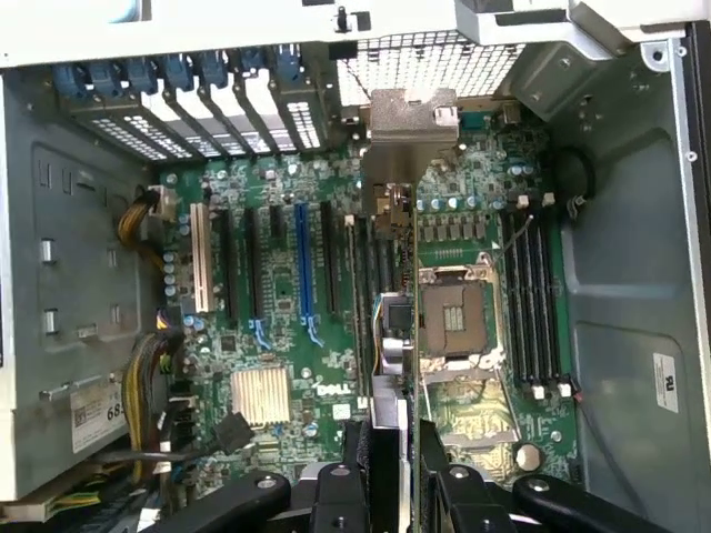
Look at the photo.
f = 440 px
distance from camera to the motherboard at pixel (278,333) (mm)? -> In this image, the depth of the motherboard at pixel (278,333) is roughly 352 millimetres.
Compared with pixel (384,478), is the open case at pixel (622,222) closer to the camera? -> No.
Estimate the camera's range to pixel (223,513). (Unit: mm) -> The camera is separated from pixel (223,513) by 81 millimetres.
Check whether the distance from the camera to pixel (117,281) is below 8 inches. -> No.
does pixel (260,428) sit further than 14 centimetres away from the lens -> Yes.
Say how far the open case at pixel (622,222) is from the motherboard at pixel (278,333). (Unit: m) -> A string stretched from the open case at pixel (622,222) to the motherboard at pixel (278,333) would measure 0.254 metres.
